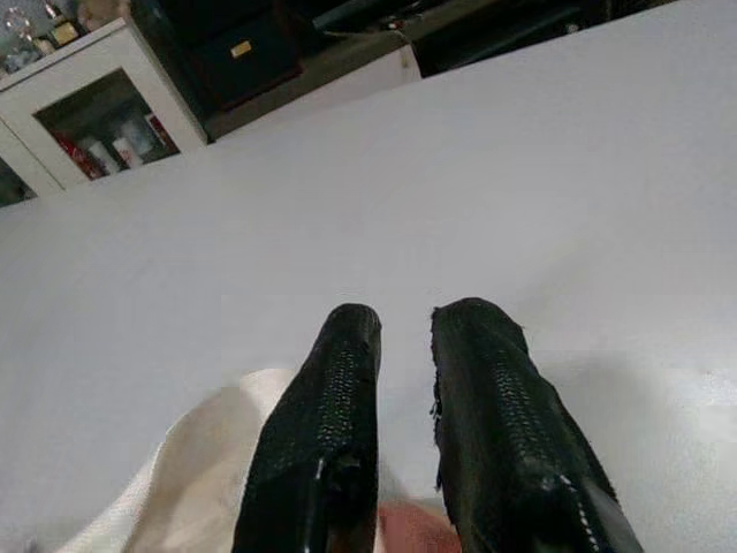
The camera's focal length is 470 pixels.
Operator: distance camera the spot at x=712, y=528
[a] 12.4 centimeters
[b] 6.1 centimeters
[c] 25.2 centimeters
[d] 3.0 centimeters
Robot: a
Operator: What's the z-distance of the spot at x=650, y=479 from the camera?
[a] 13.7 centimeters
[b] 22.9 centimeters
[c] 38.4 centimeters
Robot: a
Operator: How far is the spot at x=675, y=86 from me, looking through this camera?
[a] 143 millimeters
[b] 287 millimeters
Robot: b
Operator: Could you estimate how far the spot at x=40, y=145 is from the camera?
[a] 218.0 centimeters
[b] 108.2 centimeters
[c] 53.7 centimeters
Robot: b
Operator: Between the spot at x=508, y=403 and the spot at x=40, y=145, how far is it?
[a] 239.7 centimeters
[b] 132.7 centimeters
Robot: b
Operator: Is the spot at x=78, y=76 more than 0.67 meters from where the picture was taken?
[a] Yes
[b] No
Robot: a
